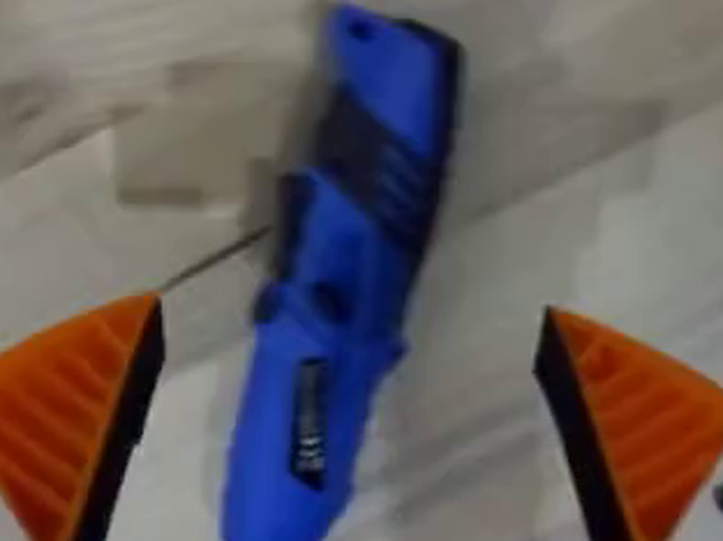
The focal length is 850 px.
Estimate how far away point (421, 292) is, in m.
0.32
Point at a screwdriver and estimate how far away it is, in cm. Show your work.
Location: (333, 322)
Endpoints: (262, 289), (403, 324)
Size in pixels = √((403 - 262)² + (324 - 289)²) = 145 px
Physical size ≈ 4.9 cm
Distance = focal length · physical size / size in pixels = 850 · 4.9 / 145 = 28.7 cm
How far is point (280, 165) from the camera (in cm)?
29.1
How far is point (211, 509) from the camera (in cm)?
34.3
